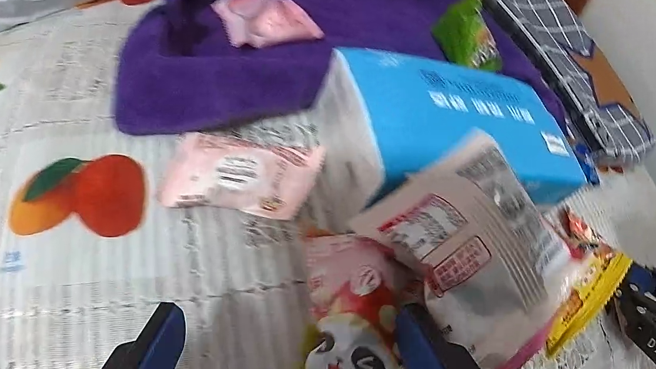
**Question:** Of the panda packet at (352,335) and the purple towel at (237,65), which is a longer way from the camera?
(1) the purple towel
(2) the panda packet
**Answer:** (1) the purple towel

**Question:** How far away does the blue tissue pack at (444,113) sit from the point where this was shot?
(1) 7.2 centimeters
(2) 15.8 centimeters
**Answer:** (2) 15.8 centimeters

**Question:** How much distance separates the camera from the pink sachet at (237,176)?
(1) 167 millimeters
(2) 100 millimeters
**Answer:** (1) 167 millimeters

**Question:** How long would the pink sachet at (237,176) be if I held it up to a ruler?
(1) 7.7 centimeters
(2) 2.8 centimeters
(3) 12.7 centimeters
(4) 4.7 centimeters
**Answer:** (1) 7.7 centimeters

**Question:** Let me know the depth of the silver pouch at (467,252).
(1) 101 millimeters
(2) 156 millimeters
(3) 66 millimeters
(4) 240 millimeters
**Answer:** (1) 101 millimeters

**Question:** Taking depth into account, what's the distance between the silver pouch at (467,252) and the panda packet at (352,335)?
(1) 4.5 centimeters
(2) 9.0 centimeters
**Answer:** (1) 4.5 centimeters

